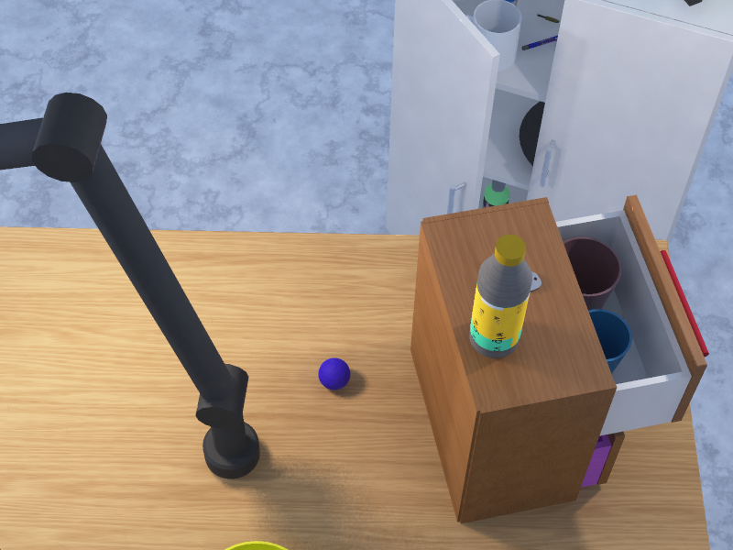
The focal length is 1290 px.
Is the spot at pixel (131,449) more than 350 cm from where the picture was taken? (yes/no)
No.
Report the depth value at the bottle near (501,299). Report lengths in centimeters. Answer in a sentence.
The camera sees the bottle near (501,299) at a depth of 131 cm.
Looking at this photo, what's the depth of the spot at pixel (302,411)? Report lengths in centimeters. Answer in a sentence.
Measured from the camera, the spot at pixel (302,411) is 170 cm away.
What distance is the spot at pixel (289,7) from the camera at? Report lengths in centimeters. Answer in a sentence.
In camera coordinates, the spot at pixel (289,7) has a depth of 328 cm.
